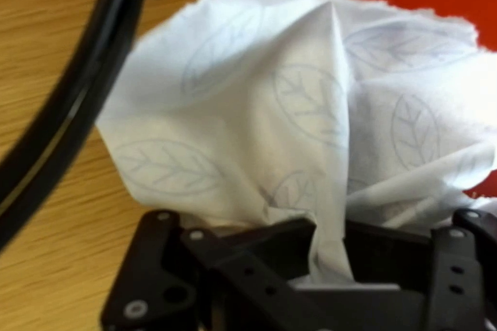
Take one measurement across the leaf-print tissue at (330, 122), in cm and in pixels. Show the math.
Physical size: about 13.7 cm
Edges: (141, 38), (471, 186)
Size in the image = sqrt((471 - 141)^2 + (186 - 38)^2) = 362 px
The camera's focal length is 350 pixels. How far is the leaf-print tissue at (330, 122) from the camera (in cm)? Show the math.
Depth = focal length * physical size / size in the image = 350 * 13.7 / 362 = 13.2 cm
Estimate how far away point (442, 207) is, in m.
0.135
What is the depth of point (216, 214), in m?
0.143
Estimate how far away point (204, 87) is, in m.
0.144
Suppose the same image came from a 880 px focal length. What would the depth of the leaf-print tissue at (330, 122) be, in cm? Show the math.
Depth = focal length * physical size / size in the image = 880 * 13.7 / 362 = 33.3 cm
